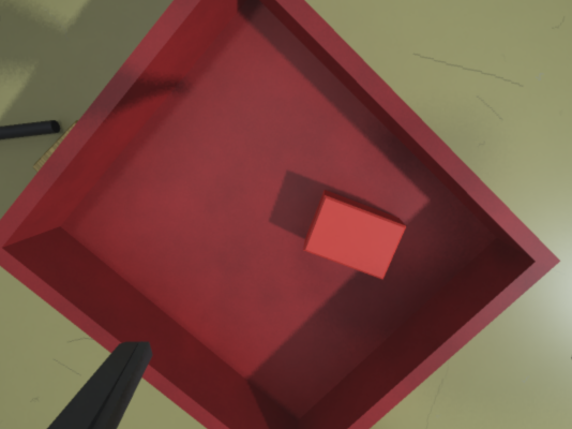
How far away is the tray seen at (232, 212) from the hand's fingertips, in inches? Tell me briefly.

roughly 5.4 in

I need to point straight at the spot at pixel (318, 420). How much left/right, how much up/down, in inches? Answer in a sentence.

The move is 0.4 in to the left and 5.5 in down.

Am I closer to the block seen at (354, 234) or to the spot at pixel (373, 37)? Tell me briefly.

closer: the block seen at (354, 234)

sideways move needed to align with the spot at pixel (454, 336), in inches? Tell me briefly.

Just about 2.1 in to the right.

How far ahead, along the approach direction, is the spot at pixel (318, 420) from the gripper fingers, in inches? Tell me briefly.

2.9 in or so.

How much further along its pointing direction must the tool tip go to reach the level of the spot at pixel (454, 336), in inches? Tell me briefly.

About 2.7 in, forward only.

